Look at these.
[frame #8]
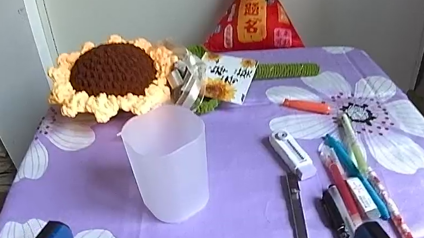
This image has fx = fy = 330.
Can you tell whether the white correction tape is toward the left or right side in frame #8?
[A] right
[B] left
A
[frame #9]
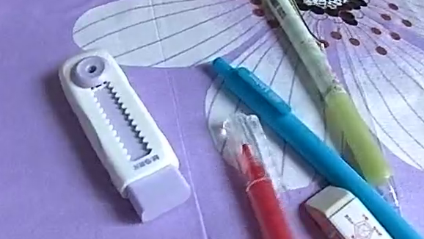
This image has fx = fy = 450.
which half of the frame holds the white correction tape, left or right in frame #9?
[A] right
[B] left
B
